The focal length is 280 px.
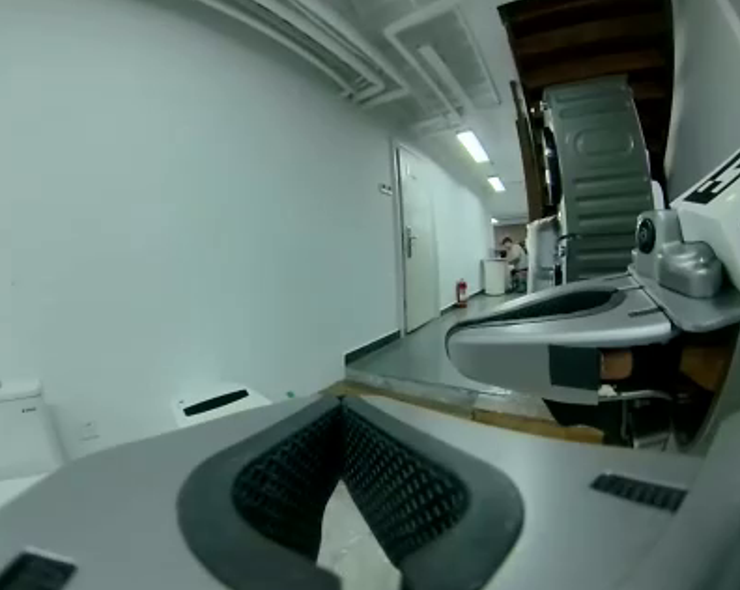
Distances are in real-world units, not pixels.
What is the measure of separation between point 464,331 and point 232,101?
1.753m

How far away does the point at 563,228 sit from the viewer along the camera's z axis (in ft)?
4.788

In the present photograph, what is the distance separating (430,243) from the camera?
356.9cm

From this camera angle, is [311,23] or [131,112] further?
[311,23]

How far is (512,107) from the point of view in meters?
2.578

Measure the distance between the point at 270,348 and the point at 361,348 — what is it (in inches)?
37.53

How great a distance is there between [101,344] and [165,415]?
451 mm

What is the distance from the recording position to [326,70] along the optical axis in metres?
1.660

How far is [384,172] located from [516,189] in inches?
134.01

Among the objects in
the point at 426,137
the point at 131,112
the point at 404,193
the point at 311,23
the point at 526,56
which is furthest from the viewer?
the point at 426,137

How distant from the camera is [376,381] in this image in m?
2.045

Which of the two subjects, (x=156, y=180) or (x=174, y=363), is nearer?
(x=156, y=180)

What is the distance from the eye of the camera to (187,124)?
1.062 m

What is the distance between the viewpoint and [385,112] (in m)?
2.646

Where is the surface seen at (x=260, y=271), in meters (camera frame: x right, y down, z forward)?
(-0.617, -0.125, 1.521)

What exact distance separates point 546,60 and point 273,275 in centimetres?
256.6

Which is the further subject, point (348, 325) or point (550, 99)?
point (348, 325)

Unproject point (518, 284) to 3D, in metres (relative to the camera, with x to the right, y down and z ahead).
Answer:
(2.903, -0.153, 5.294)

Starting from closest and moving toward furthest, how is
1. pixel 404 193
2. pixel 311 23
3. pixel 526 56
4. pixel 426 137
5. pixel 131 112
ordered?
pixel 131 112 → pixel 311 23 → pixel 526 56 → pixel 404 193 → pixel 426 137

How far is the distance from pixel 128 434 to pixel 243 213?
123.7cm

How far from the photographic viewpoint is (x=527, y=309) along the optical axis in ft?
0.518

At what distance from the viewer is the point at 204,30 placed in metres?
1.004

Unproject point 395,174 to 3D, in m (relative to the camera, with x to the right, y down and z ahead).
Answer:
(0.282, -1.253, 2.792)
